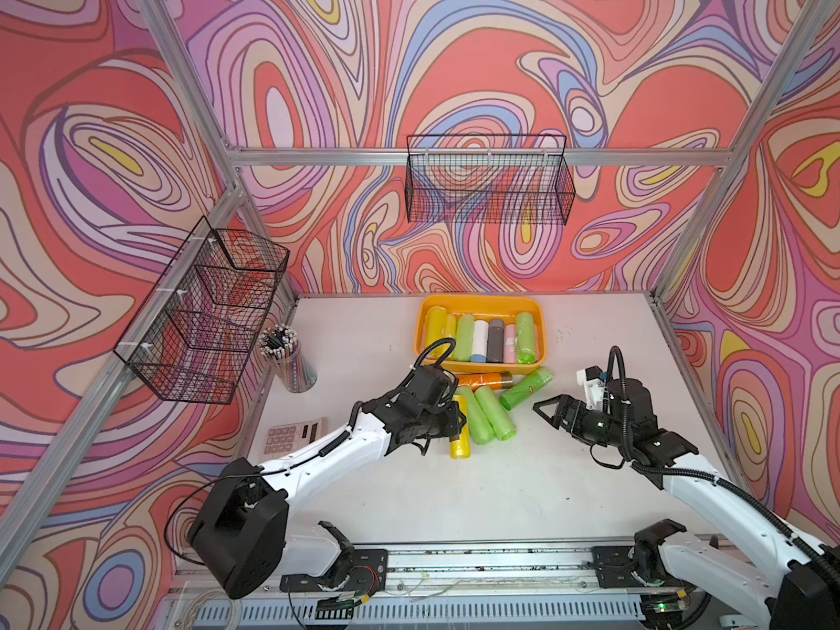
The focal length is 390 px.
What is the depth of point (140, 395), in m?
0.68
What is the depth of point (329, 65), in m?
0.79
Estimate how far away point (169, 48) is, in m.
0.72
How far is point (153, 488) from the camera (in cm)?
69.9
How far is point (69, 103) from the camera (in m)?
0.55
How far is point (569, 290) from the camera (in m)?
1.25
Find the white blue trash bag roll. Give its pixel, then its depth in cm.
(480, 352), 104.3 cm
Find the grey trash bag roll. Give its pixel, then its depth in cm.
(496, 329), 108.7 cm
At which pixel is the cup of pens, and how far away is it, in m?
(281, 348), 0.872 m
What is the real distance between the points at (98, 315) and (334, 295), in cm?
68.0
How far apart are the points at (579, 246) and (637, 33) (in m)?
0.51
